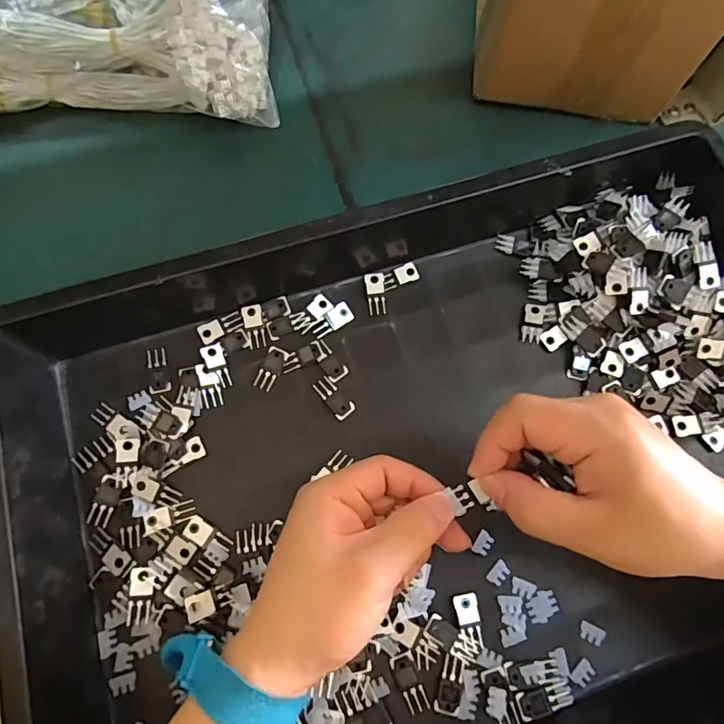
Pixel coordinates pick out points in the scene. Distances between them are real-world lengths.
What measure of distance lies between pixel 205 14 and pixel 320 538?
0.420 m

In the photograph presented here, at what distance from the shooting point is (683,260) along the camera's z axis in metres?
0.355

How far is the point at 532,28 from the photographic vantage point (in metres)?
0.374

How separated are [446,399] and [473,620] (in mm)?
153

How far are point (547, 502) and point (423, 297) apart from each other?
0.685ft

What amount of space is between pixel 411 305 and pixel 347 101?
216mm

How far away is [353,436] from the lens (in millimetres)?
361

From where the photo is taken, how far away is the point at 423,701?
1.016 feet

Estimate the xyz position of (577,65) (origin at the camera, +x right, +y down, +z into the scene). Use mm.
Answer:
(181, -250, 406)

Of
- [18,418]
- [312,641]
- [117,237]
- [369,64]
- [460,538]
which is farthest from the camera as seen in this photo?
[369,64]

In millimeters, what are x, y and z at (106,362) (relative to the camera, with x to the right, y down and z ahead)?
(-196, 0, 369)

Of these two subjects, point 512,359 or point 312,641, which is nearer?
point 312,641

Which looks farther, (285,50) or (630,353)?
(285,50)

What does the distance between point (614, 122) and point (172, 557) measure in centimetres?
53.8

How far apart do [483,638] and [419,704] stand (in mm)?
58

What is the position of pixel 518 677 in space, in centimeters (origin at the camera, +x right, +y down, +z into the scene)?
(10.2, 20.5, 31.3)

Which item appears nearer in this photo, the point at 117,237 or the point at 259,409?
the point at 259,409

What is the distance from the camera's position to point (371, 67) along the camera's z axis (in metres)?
0.468

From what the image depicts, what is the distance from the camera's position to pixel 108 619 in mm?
318

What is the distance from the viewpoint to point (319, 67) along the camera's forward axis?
0.469 meters

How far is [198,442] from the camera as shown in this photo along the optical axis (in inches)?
13.87

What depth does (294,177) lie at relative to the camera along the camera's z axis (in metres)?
0.435

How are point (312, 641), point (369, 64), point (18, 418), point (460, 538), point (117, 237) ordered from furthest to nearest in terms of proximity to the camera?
point (369, 64), point (117, 237), point (18, 418), point (460, 538), point (312, 641)
